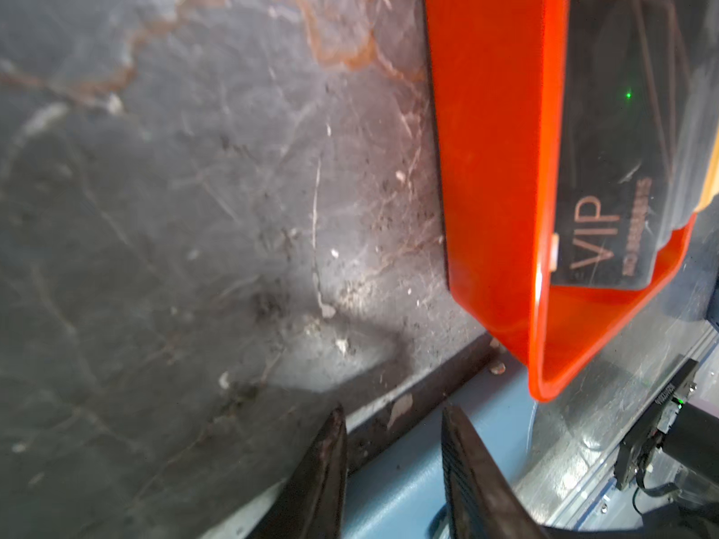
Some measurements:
To line up the gripper with the credit cards at (619, 163), which way, left or right, should the credit cards at (619, 163) be moved in the camera's view? Answer in JSON.
Answer:
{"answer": "left"}
Reading the camera's view from left to right, is the gripper reached after the credit cards at (619, 163)? Answer in JSON.
Answer:
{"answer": "no"}
